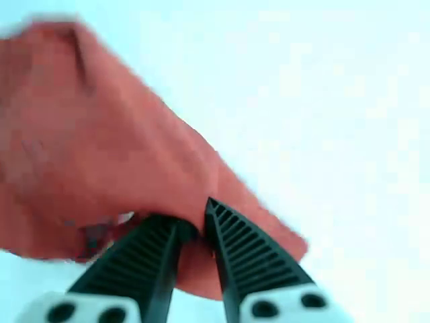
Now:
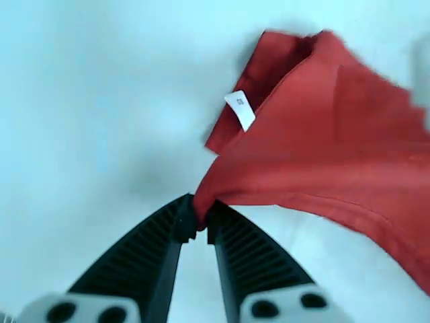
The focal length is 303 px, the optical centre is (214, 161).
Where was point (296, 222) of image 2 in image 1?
hidden
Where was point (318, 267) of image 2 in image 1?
hidden
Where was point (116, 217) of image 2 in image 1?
hidden
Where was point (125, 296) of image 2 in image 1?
on the gripper
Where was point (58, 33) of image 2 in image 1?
out of view
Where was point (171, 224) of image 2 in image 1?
on the gripper
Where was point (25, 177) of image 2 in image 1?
out of view
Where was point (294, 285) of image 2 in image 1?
on the gripper
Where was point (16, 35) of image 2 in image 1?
out of view
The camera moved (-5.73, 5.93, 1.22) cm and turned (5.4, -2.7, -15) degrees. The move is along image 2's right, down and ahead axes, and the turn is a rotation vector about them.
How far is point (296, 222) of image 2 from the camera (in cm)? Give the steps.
Match in image 1: hidden, so can't triangulate
Estimated depth ≈ 24.1 cm
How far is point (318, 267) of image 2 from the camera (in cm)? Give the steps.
Match in image 1: hidden, so can't triangulate
Estimated depth ≈ 24.0 cm
